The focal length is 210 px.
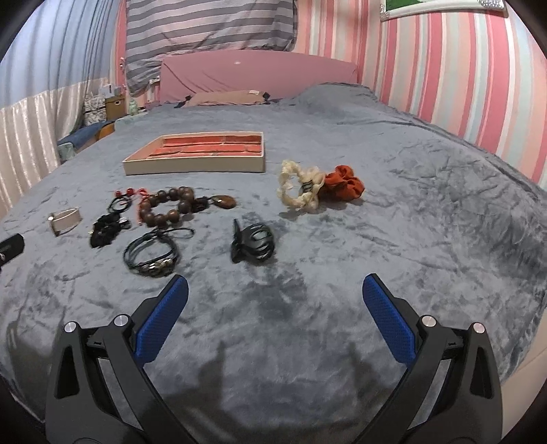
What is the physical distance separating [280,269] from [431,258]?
0.750ft

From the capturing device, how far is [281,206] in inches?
13.13

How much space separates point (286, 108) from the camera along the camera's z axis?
1388 millimetres

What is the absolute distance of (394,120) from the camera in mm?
652

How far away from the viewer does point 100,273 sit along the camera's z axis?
185 millimetres

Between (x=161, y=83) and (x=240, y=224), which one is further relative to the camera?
(x=161, y=83)

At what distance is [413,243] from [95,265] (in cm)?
45.1

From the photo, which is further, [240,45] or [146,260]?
[240,45]

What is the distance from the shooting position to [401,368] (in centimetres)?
12.9

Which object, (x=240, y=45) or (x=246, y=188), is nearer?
(x=246, y=188)

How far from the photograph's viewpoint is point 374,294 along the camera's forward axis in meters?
0.09

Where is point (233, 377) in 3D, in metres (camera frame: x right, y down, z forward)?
(-0.031, 0.124, 0.127)

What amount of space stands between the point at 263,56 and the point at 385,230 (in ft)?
6.73

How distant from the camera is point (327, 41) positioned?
1584 mm

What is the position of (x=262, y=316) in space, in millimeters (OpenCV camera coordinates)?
(-10, 91, 179)

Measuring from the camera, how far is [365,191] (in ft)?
1.28

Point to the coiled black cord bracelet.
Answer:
(152, 254)

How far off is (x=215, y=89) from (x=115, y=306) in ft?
6.79
